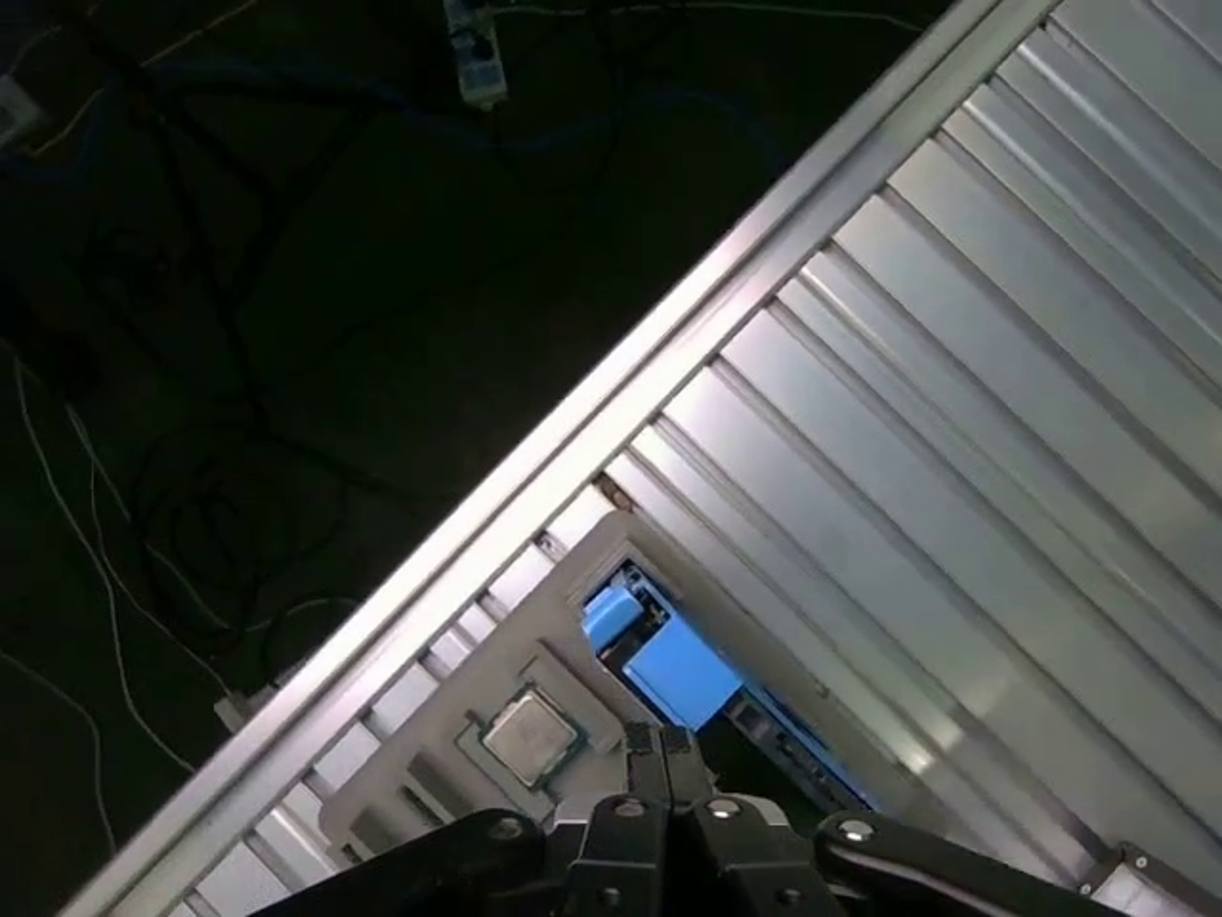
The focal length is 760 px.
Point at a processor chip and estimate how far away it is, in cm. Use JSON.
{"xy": [527, 736], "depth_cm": 33.8}
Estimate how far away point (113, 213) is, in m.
1.227
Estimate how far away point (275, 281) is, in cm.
121.8
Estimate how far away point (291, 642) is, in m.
1.195
